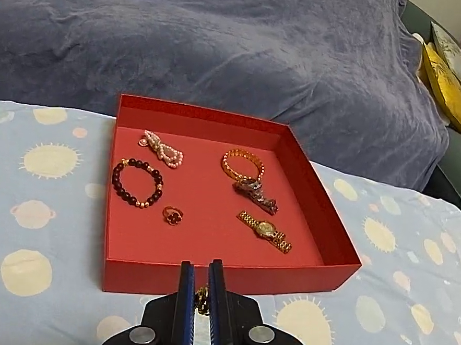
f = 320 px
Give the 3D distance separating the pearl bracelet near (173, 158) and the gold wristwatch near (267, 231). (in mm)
137
